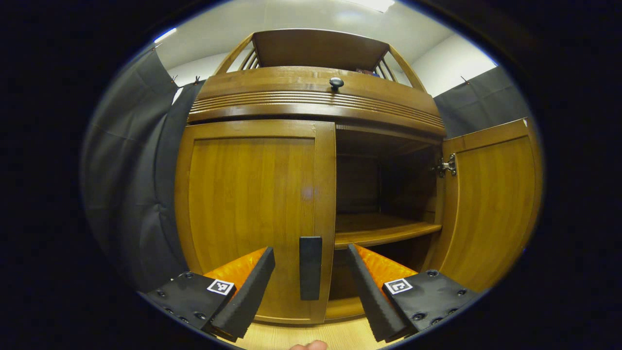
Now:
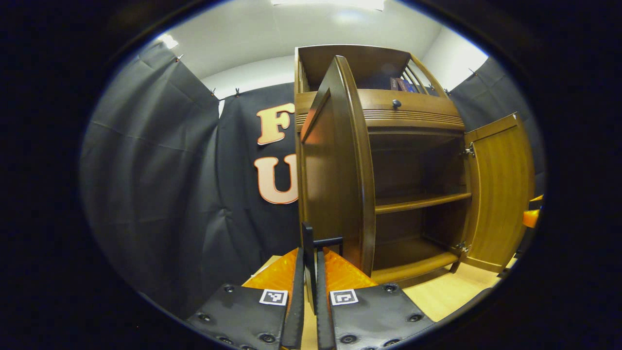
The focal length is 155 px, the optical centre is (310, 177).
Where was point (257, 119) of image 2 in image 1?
hidden
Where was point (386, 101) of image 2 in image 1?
[320, 81]
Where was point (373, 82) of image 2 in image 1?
hidden
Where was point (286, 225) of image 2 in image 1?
hidden
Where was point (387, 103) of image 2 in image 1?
[321, 83]
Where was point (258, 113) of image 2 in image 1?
hidden
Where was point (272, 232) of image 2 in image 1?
hidden
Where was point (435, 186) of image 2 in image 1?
[391, 206]
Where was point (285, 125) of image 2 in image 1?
hidden
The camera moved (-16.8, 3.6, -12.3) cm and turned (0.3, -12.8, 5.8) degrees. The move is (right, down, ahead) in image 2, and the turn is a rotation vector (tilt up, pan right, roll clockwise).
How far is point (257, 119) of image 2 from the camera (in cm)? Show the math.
Same point in image 1: hidden, so can't triangulate
Estimated depth ≈ 98.1 cm
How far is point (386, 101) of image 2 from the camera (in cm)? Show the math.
Same point in image 1: (320, 81)
Lens distortion: too large to triangulate
Estimated depth ≈ 36.4 cm
